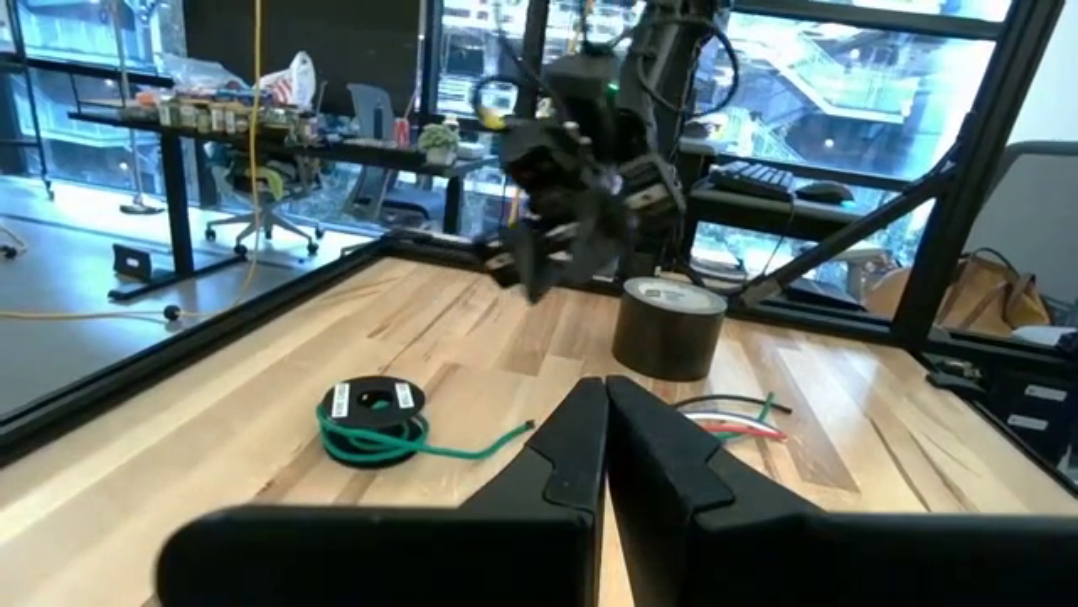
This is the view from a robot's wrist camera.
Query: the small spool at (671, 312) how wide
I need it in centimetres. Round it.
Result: 10 cm
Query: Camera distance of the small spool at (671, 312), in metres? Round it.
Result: 0.52 m
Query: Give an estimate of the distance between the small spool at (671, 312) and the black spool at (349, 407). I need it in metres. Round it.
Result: 0.30 m
